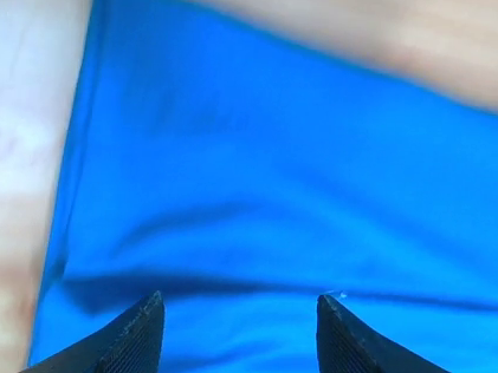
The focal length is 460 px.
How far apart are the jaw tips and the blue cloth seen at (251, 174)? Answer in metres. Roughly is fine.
0.08 metres
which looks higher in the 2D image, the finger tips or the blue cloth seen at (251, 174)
the blue cloth seen at (251, 174)
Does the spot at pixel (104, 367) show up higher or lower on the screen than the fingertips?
lower
